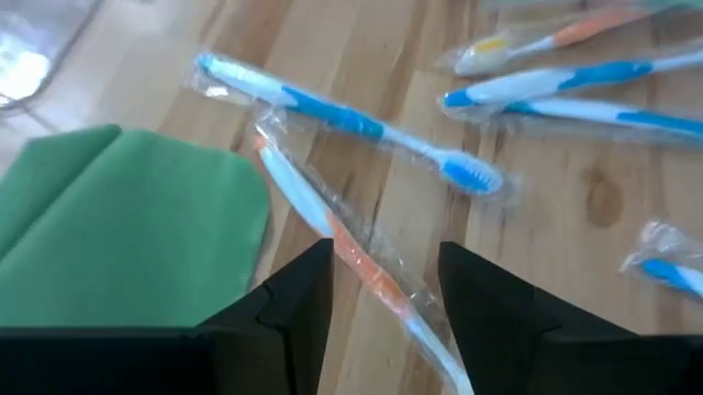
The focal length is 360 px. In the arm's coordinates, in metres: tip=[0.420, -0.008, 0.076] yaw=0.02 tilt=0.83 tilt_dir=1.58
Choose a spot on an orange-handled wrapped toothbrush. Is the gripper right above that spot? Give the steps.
Orange-handled wrapped toothbrush: at (363, 258)
Where the gripper would land: (373, 312)
Error right in the image ≈ -0.005 m
Error up in the image ≈ 0.028 m
Image right, in the arm's axes = (cos(yaw), sin(yaw)) = (cos(0.02), sin(0.02)) = (1.000, 0.020)
Image up, in the arm's axes = (-sin(yaw), cos(yaw)) = (-0.020, 1.000)
Move = error right * image right + error up * image up = -0.005 * (1.000, 0.020) + 0.028 * (-0.020, 1.000) = (-0.006, 0.028) m
Goal = tip + move = (0.420, -0.008) + (-0.006, 0.028) = (0.414, 0.020) m
Length of the move = sqrt((-0.006)^2 + 0.028^2) = 0.029 m
Lined up (within 0.02 m)? 0.029 >= 0.02, so no
